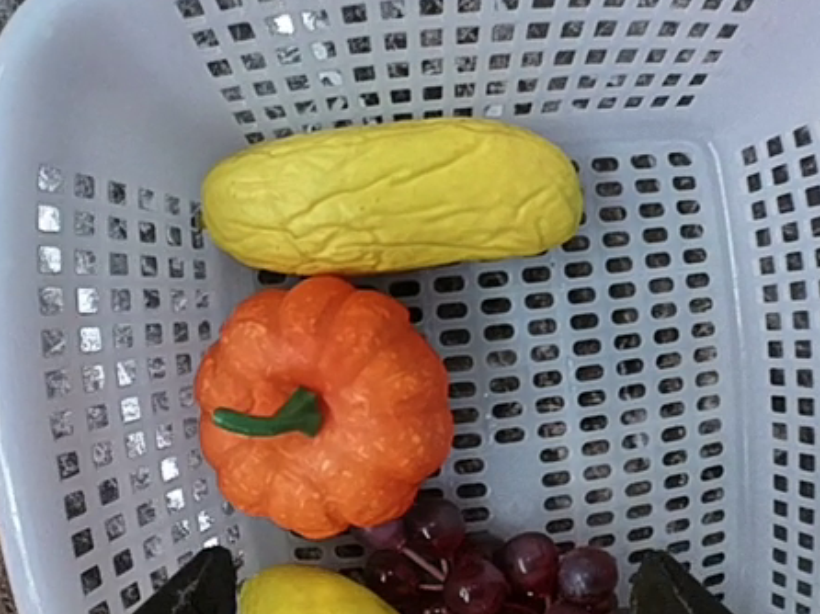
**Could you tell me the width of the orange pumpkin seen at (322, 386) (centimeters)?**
Something like 7.3 centimeters.

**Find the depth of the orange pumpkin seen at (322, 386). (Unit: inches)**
I'd estimate 6.6 inches.

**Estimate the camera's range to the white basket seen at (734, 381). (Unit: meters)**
I'd estimate 0.222 meters.

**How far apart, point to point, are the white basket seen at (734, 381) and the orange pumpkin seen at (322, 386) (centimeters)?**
I get 15.7 centimeters.

